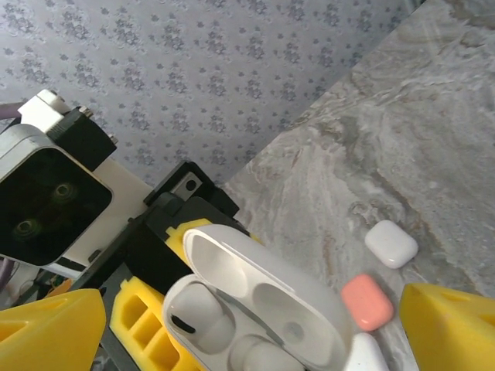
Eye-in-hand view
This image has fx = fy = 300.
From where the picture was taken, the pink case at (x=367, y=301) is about 0.332 meters away.
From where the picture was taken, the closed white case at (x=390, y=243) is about 0.354 meters away.
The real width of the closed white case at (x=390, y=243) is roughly 0.057 meters.
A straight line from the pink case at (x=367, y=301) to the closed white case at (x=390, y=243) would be 0.073 meters long.
